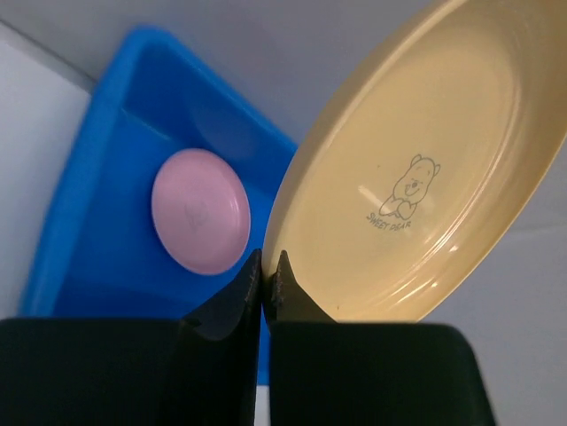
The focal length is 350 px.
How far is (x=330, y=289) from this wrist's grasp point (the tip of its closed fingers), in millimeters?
57

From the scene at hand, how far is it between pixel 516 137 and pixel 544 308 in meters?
0.738

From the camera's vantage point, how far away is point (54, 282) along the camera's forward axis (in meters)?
0.270

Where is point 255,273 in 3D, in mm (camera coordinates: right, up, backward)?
(-9, -19, -112)

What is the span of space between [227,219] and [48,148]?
28.2 centimetres

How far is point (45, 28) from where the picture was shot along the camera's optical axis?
0.414 meters

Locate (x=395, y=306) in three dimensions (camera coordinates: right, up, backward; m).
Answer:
(0.072, -0.058, -0.222)

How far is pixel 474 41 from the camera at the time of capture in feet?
0.462

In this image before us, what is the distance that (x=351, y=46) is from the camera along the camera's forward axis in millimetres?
403

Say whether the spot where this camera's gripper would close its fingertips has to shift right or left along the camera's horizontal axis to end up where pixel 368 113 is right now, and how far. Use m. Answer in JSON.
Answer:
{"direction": "right", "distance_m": 0.040}

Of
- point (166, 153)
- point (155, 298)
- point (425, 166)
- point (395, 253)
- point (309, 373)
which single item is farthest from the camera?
point (166, 153)

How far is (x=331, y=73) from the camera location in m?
0.442

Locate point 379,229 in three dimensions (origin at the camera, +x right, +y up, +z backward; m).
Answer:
(0.053, -0.007, -0.191)

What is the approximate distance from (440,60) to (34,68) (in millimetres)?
473

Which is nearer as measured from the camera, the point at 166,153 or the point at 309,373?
the point at 309,373

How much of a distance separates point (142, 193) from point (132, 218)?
4.2 centimetres

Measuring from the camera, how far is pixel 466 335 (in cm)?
81.6

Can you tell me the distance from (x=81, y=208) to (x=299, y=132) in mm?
358

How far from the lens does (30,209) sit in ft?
1.277

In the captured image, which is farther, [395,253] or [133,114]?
[133,114]

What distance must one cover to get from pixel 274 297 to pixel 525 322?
87.5 centimetres

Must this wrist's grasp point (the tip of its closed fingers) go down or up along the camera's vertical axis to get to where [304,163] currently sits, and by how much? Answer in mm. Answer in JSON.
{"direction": "up", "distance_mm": 33}

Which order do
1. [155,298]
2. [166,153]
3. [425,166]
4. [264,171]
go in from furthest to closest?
[264,171]
[166,153]
[155,298]
[425,166]

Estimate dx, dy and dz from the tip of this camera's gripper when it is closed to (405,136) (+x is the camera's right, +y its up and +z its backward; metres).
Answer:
(0.062, 0.053, -0.010)

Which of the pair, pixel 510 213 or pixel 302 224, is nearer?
pixel 302 224

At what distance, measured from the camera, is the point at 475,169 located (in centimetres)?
20.5

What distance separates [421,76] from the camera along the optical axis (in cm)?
14.0
